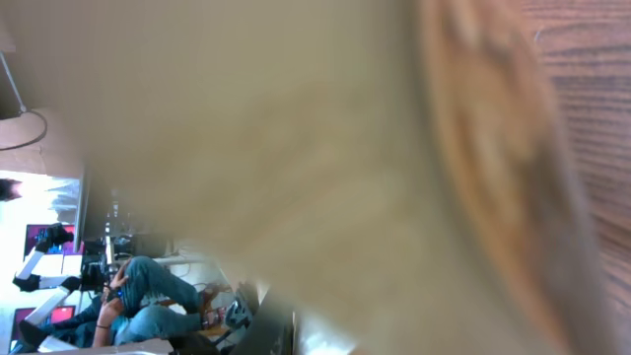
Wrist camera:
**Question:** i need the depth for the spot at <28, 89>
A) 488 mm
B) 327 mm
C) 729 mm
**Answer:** B

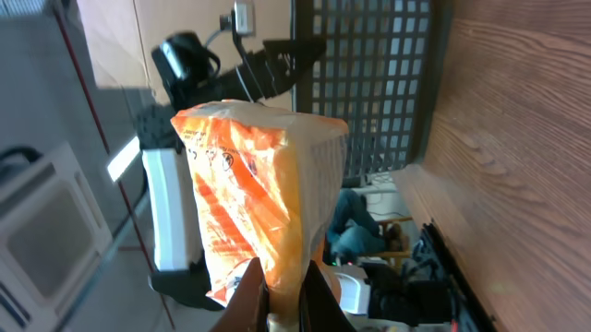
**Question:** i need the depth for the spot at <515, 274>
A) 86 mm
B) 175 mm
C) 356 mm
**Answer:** C

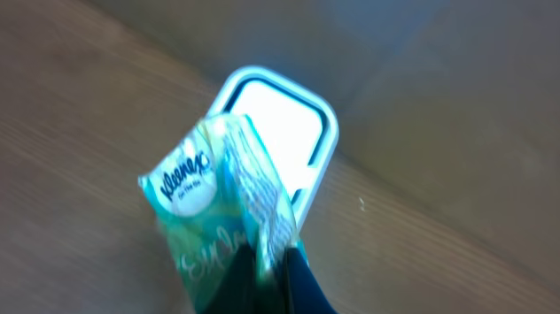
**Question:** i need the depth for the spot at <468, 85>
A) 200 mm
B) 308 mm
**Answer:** A

